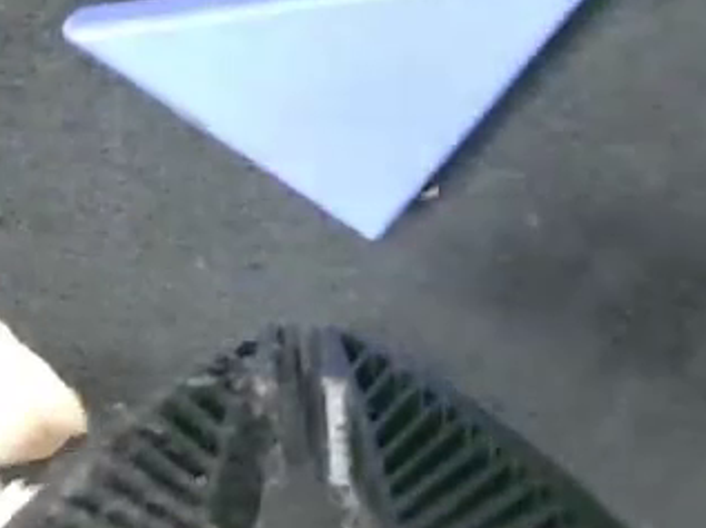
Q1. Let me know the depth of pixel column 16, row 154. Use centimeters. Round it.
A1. 15 cm

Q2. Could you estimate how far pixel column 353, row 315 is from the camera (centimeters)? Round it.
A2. 15 cm

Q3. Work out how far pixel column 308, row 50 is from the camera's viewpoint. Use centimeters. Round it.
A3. 13 cm

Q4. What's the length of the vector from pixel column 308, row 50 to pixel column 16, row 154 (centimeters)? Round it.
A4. 5 cm

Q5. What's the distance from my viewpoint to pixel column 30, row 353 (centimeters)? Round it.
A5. 17 cm

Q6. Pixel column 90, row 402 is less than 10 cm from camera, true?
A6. No

